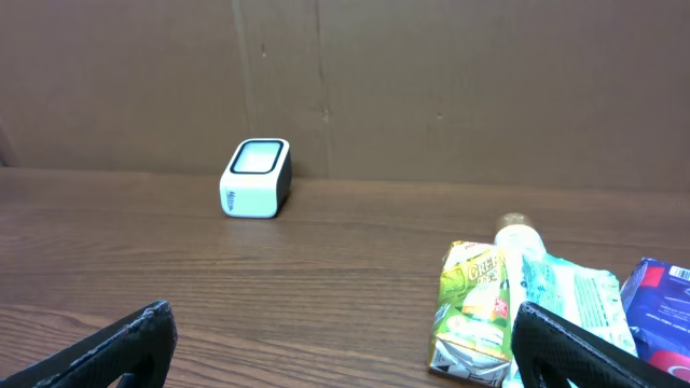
Relative to the gripper, how far over to the left or right is the packet seen at 654,291 (centimeters)? 24.9 cm to the right
fingertips to the packet seen at 654,291, forward component along the gripper's pointing direction only (centimeters)? around 14.9 cm
